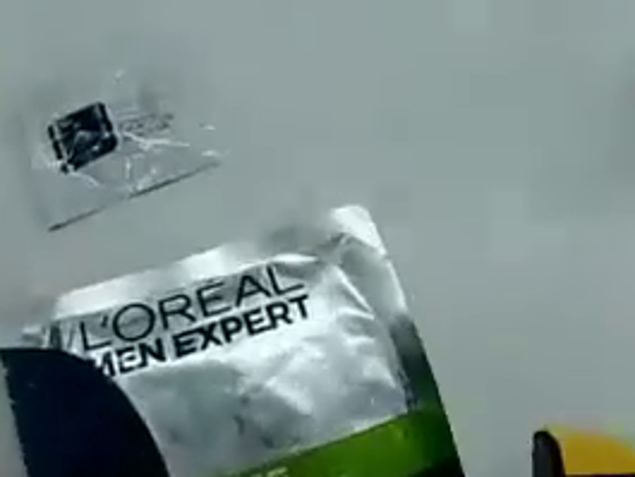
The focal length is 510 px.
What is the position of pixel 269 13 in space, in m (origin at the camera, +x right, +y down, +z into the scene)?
(-0.017, -0.087, 0.183)

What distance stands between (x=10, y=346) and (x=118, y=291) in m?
0.04

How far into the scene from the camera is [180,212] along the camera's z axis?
0.14 m

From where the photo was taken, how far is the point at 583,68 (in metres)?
0.20

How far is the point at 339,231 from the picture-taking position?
0.479ft

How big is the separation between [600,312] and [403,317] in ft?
0.23

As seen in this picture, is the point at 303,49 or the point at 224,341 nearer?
the point at 224,341

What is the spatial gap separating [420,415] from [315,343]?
3.5 centimetres

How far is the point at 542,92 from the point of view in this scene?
18.7cm

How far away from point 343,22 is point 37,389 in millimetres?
167

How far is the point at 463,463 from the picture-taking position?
0.403 ft

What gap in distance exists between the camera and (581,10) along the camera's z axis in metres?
0.22

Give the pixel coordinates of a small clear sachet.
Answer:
[113, 137]

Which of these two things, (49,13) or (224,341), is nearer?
(224,341)

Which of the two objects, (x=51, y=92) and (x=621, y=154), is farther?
(x=621, y=154)

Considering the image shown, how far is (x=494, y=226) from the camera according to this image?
0.509 feet

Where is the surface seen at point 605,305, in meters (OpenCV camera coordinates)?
(0.097, 0.023, 0.150)

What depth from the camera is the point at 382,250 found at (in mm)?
145
